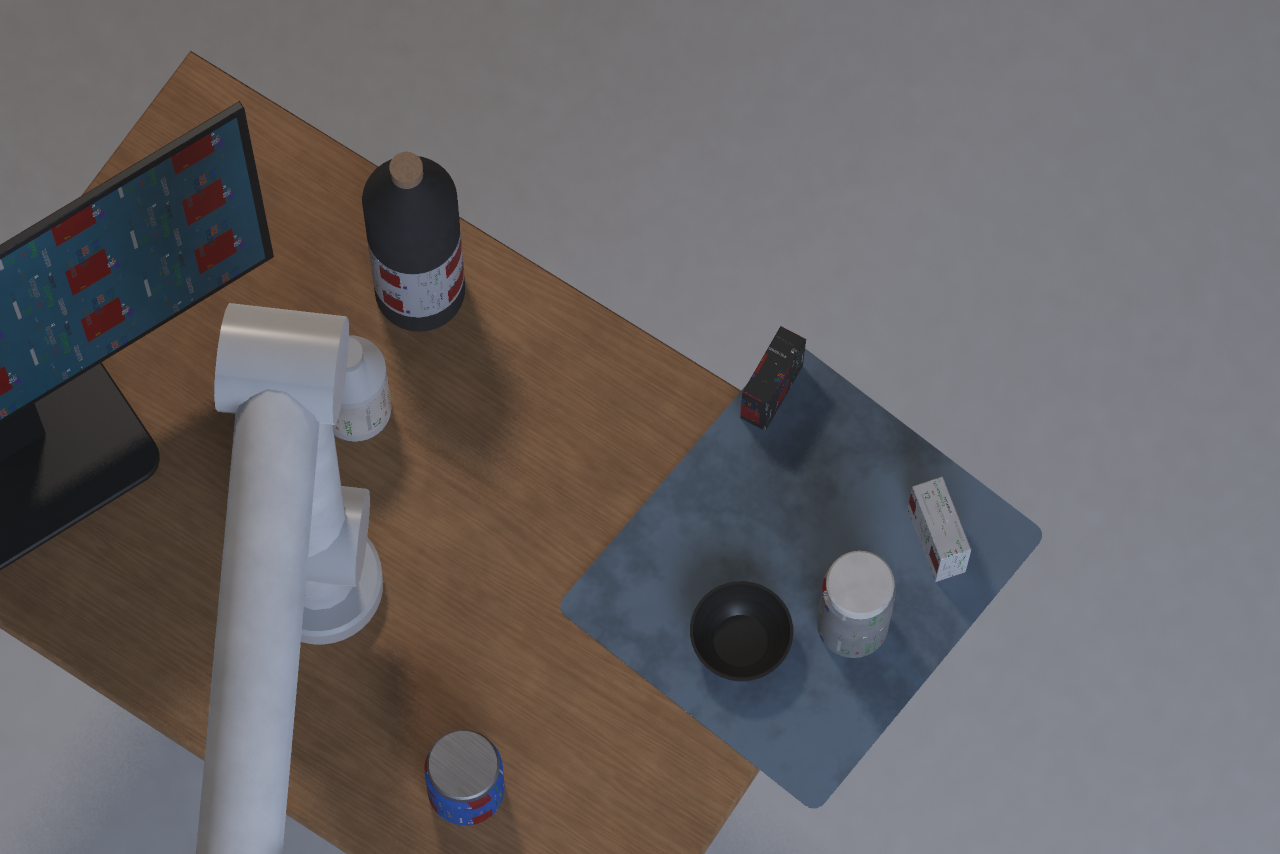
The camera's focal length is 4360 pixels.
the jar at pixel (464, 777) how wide 0.07m.
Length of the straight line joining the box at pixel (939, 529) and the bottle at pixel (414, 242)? 0.56m.
